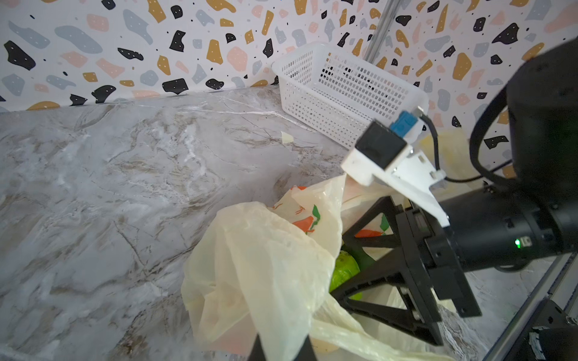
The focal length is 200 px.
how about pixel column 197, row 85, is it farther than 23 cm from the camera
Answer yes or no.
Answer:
Yes
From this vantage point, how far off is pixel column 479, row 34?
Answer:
It's 51.4 cm away.
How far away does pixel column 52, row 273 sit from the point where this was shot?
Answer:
It's 26.3 cm away.
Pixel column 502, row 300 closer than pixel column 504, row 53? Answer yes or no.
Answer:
Yes
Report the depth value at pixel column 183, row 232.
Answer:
Estimated at 32.5 cm.
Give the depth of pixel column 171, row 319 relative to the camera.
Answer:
Maybe 26.2 cm.
